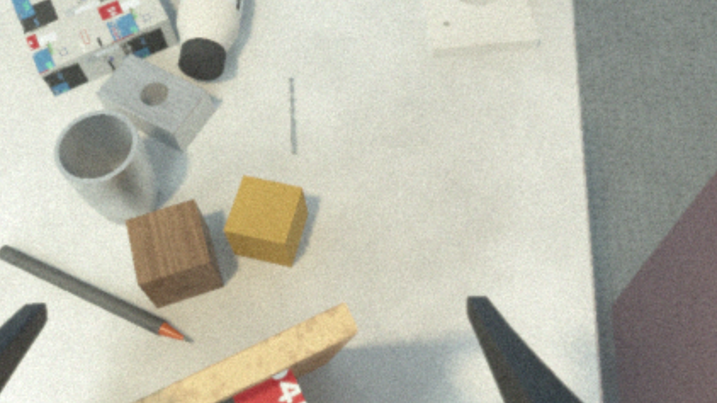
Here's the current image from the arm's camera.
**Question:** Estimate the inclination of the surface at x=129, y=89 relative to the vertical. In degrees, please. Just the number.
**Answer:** 90

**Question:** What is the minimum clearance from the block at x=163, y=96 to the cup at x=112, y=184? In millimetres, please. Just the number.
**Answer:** 19

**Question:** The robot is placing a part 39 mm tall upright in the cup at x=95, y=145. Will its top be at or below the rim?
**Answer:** yes

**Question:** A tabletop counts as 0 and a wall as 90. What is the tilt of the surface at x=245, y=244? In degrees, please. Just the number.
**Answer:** 89

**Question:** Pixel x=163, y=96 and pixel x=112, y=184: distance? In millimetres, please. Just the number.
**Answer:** 101

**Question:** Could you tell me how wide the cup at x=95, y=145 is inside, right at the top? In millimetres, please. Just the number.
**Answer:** 41

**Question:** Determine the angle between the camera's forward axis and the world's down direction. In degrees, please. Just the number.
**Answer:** 26

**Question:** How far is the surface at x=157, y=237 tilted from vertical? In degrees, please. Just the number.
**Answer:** 90

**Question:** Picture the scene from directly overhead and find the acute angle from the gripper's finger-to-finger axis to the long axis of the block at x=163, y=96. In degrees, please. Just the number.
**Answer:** 32

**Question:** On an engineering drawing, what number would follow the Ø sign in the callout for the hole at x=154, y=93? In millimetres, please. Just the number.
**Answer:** 18

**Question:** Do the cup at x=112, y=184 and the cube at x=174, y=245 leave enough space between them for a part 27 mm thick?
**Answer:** no

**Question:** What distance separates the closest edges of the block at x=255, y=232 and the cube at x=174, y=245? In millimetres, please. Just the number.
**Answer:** 11

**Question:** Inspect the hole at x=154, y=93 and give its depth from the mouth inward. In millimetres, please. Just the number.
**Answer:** 13

